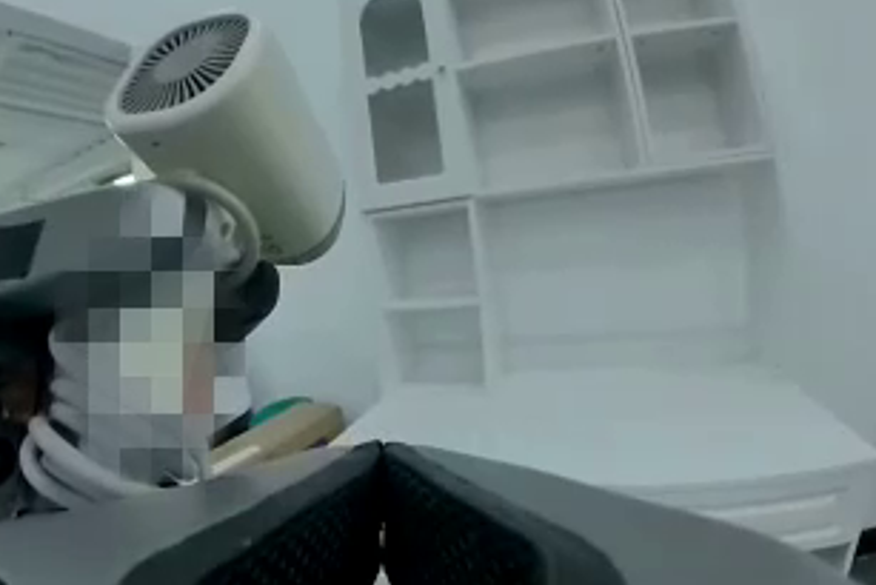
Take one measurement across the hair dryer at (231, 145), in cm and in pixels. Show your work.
Real span ≈ 12.3 cm
Edge pixels: (161, 34), (305, 264)
Apparent span = √((305 - 161)² + (264 - 34)²) = 271 px
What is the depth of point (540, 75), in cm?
111.6
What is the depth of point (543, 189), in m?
1.00
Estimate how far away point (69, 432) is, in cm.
10.0
